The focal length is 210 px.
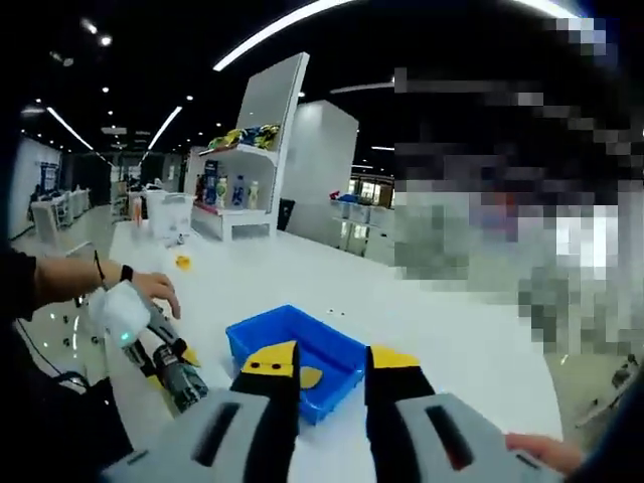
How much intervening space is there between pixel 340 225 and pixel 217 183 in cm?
203.5

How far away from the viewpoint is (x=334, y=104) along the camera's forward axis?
308.2 centimetres

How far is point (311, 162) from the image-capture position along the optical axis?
2.91 meters

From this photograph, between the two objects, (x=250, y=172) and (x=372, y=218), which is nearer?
(x=250, y=172)

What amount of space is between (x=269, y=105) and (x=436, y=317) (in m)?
1.62

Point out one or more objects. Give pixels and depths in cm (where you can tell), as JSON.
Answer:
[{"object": "chip", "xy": [312, 376], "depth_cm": 33.6}, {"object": "blue box", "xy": [302, 347]}]

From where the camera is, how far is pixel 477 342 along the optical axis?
46.9 cm

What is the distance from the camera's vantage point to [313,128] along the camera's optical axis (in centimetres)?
284.1

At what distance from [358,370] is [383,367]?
270mm

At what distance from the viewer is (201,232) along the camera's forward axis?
116.2 cm

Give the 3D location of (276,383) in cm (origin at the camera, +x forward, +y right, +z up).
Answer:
(6.5, -2.1, -5.3)

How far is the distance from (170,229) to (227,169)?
707mm

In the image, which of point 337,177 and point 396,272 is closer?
point 396,272

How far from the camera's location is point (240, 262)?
84.3 centimetres

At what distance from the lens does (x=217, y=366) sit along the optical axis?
1.021ft

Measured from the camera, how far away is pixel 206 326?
41.5 cm

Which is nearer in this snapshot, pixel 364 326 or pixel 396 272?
pixel 364 326

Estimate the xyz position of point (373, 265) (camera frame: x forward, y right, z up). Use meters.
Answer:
(1.088, 0.216, -0.117)
